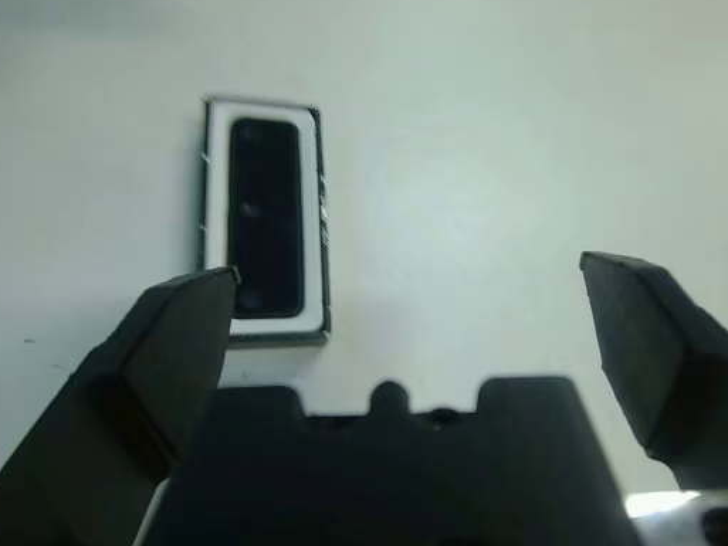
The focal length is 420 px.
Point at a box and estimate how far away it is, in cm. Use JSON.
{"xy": [266, 121], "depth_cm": 19.2}
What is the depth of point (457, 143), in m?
0.246
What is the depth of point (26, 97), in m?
0.187
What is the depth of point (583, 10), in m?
0.316
